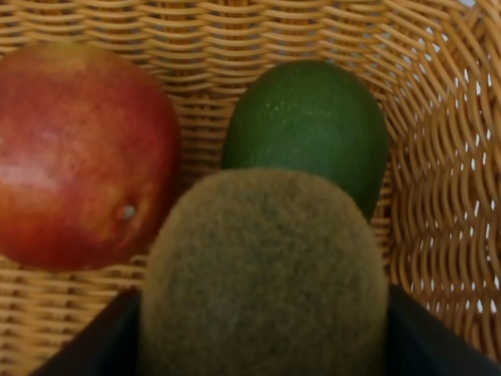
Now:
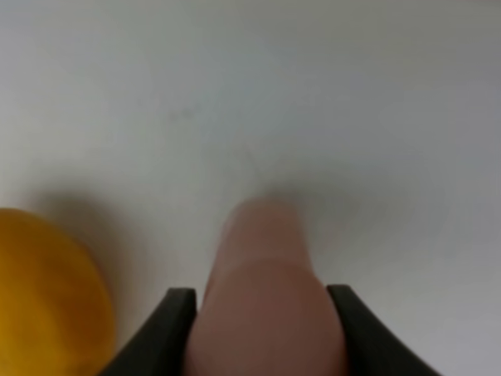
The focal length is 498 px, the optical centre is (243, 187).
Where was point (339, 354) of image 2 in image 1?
on the gripper
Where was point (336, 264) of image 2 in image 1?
out of view
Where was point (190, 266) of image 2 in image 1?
out of view
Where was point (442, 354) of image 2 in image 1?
out of view
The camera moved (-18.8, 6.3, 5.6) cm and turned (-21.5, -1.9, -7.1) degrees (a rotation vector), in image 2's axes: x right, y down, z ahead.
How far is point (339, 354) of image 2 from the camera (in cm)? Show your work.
Match in image 1: it moves with the camera, so can't triangulate
Depth by eye ≈ 9.3 cm
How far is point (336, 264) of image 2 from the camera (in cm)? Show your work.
Match in image 1: out of view, so can't triangulate
Depth by eye ≈ 19.6 cm
